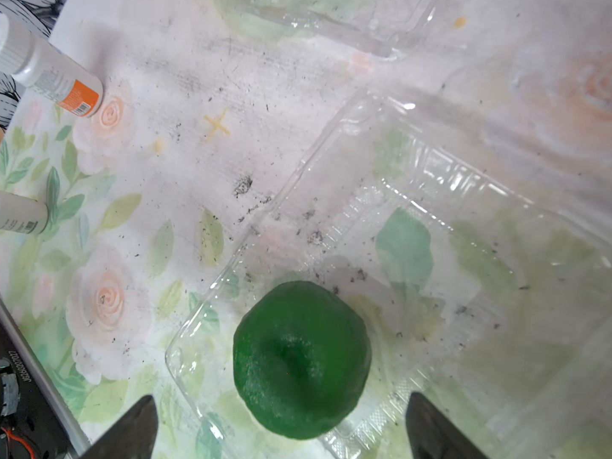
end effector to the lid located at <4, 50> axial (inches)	8
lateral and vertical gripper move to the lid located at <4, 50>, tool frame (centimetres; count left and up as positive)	[+22, +11]
